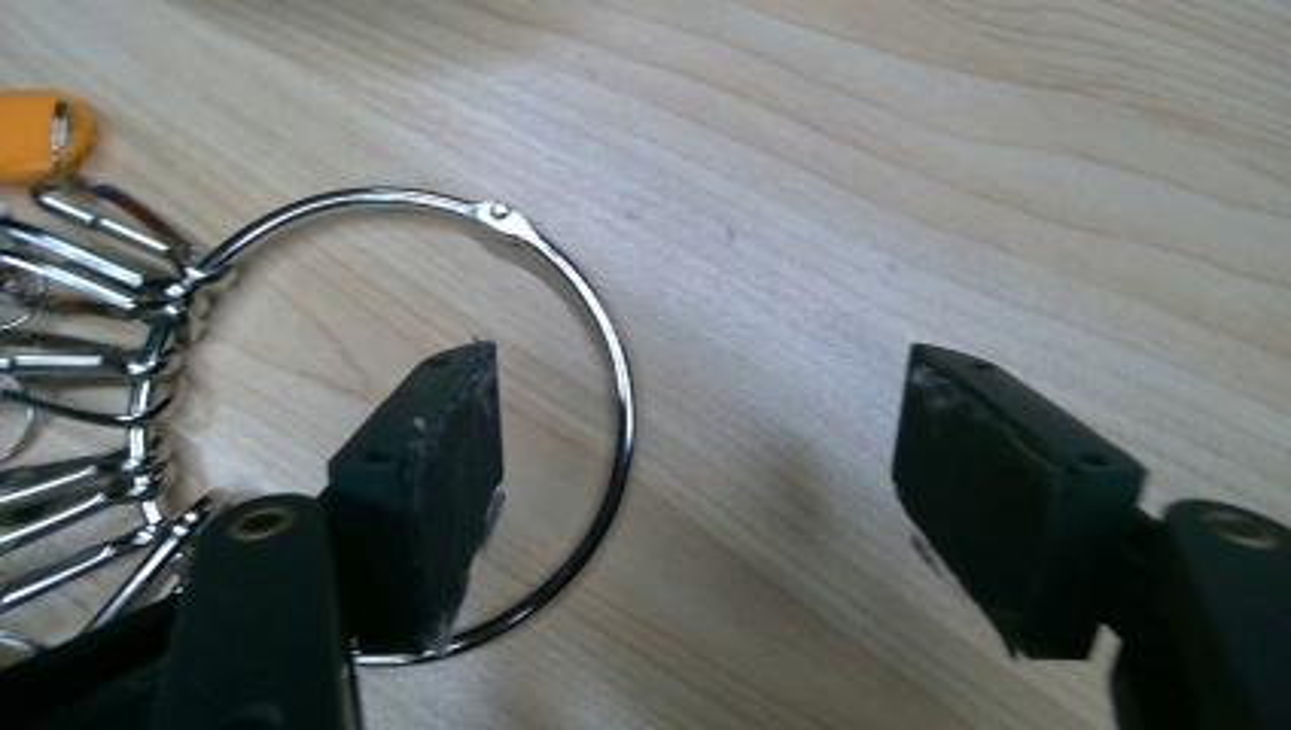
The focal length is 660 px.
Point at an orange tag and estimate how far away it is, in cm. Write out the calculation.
Location: (41, 129)
Opposite edges: (48, 89), (48, 177)
Size in the image = 177 − 89 = 88 px
Actual size ≈ 1.8 cm
Distance from the camera = focal length × actual size / size in the image = 660 × 1.8 / 88 = 13.5 cm
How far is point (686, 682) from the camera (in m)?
0.115
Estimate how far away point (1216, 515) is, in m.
0.064
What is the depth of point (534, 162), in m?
0.138
